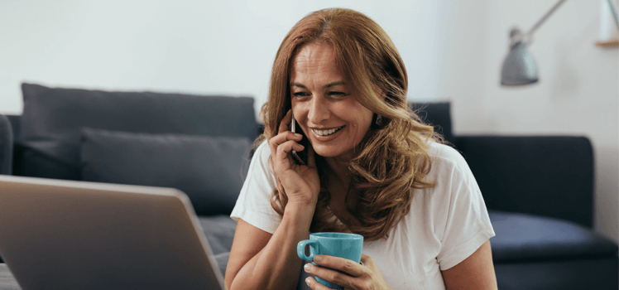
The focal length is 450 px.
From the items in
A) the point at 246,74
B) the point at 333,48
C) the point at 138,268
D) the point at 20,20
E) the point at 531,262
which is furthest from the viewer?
the point at 246,74

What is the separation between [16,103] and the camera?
2.05 meters

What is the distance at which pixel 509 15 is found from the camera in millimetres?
2754

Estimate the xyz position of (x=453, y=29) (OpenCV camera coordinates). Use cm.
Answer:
(92, -73, 288)

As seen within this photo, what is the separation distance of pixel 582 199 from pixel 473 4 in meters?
1.49

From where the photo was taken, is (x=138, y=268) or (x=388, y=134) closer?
(x=138, y=268)

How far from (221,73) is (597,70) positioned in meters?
1.86

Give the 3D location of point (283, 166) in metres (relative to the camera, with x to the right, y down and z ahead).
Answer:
(-0.06, 0.05, 0.98)

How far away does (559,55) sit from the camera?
7.81 ft

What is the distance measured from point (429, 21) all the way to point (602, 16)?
942 millimetres

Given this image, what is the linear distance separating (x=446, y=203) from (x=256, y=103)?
5.31 ft

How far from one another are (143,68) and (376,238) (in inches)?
68.0

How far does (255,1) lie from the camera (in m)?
2.46

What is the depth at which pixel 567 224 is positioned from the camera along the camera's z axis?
1.85 metres

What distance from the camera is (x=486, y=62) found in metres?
2.95

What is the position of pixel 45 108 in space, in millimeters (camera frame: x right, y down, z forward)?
(-1049, -143, 1802)

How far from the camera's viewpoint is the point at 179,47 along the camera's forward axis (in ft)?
7.59

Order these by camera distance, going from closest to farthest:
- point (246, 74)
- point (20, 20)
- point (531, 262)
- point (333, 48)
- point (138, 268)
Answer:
point (138, 268) < point (333, 48) < point (531, 262) < point (20, 20) < point (246, 74)

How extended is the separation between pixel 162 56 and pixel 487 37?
202cm

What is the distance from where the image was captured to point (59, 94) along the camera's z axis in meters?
1.83

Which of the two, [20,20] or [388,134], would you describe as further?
[20,20]

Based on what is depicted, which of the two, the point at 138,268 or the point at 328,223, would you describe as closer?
the point at 138,268

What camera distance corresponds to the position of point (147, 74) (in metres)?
2.27
